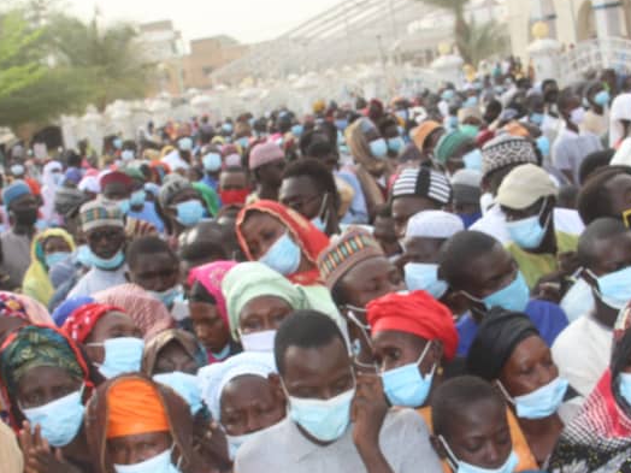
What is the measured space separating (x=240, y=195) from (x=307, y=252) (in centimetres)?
496

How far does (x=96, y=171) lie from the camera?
14.4 m

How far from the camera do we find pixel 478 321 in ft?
14.3

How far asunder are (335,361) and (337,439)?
228 millimetres

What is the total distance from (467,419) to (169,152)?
51.0 feet

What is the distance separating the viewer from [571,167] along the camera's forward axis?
9.80 metres

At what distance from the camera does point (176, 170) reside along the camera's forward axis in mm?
14765

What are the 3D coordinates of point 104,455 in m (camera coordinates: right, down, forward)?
(-0.56, 0.58, 3.02)

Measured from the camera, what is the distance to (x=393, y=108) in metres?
21.6

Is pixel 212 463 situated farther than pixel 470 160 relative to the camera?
No

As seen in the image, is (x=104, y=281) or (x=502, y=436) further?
(x=104, y=281)

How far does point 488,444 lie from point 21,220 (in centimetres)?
729

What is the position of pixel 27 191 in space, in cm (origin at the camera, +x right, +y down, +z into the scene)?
(-264, -40, 1061)

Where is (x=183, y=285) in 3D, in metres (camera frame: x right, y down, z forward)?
(-0.65, 0.24, 5.65)

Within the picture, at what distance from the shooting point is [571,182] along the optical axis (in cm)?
973

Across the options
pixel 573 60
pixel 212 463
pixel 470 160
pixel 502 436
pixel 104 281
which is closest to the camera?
pixel 502 436

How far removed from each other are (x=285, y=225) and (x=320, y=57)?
42458 millimetres

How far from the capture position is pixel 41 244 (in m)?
7.85

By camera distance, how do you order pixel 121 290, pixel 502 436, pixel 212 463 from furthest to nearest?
pixel 121 290 > pixel 212 463 > pixel 502 436

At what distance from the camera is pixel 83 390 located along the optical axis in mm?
3857

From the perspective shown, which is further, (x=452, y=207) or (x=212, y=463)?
(x=452, y=207)

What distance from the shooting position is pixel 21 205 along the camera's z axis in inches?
372

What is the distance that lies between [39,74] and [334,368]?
2584 cm
